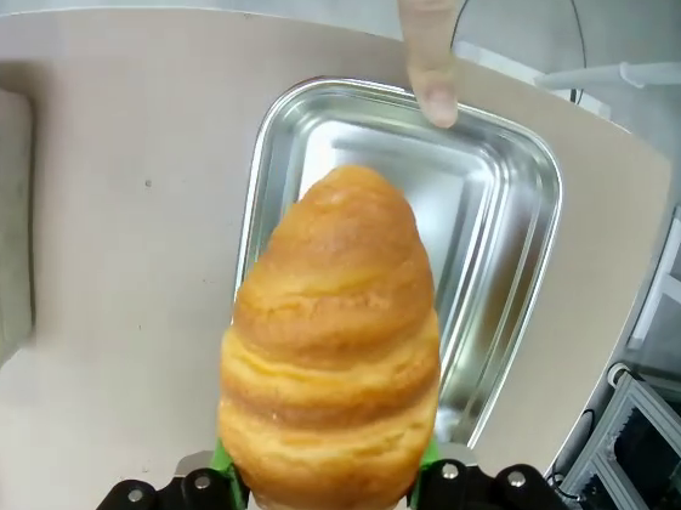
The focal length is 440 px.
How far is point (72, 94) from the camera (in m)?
0.202
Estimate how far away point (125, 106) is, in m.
0.205
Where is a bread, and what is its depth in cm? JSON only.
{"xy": [329, 364], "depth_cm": 9.2}
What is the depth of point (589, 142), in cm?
19.6
